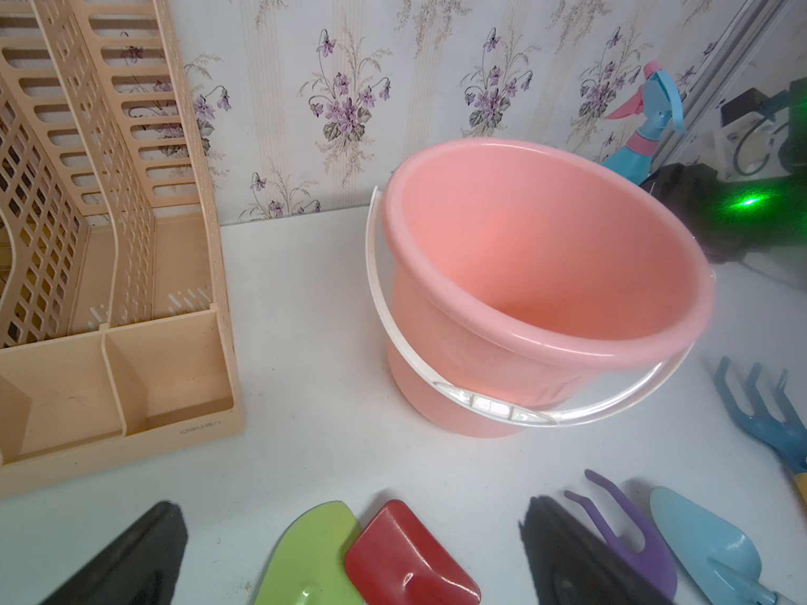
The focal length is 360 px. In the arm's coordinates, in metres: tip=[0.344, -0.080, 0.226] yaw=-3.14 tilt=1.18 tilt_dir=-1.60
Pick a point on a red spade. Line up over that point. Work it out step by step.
Red spade: at (409, 572)
Where the gripper would land: (334, 594)
Offset right in the image ≈ 0.054 m
Offset up in the image ≈ 0.012 m
Image right, in the arm's axes = (cos(yaw), sin(yaw)) = (cos(-3.14), sin(-3.14)) = (-1.000, -0.002)
Image up, in the arm's axes = (-sin(yaw), cos(yaw)) = (0.002, -1.000)
Move = offset right × image right + offset up × image up = 0.054 × (-1.000, -0.002) + 0.012 × (0.002, -1.000) = (-0.054, -0.012) m
New position = tip + move = (0.344, -0.080) + (-0.054, -0.012) = (0.290, -0.092) m
Distance to move = √((-0.054)² + (-0.012)²) = 0.055 m
Already lined up (within 0.02 m)? 0.055 ≥ 0.02, so no
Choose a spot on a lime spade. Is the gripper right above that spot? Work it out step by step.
Lime spade: at (304, 572)
Where the gripper would land: (334, 594)
Offset right in the image ≈ -0.023 m
Offset up in the image ≈ 0.012 m
Image right, in the arm's axes = (cos(yaw), sin(yaw)) = (cos(-3.14), sin(-3.14)) = (-1.000, -0.002)
Image up, in the arm's axes = (-sin(yaw), cos(yaw)) = (0.002, -1.000)
Move = offset right × image right + offset up × image up = -0.023 × (-1.000, -0.002) + 0.012 × (0.002, -1.000) = (0.023, -0.012) m
New position = tip + move = (0.344, -0.080) + (0.023, -0.012) = (0.367, -0.092) m
Distance to move = √(0.023² + (-0.012)²) = 0.026 m
Lined up (within 0.02 m)? 0.026 ≥ 0.02, so no
